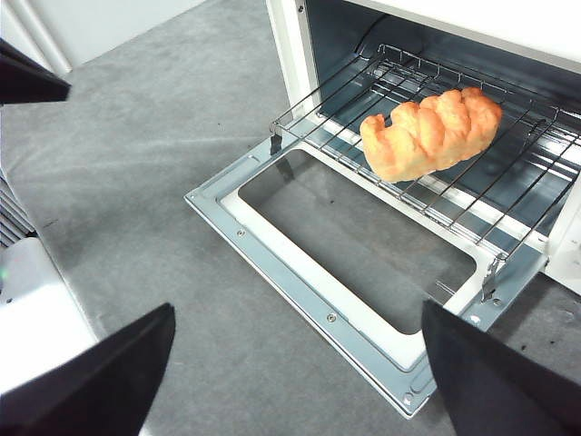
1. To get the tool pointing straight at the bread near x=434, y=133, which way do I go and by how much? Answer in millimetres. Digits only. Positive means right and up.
(+101, +19)
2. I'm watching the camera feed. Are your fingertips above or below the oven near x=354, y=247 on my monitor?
below
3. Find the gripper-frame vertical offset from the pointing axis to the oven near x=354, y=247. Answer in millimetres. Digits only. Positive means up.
-99
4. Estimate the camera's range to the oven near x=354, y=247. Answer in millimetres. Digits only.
396
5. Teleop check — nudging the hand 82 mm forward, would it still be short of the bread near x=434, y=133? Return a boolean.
true
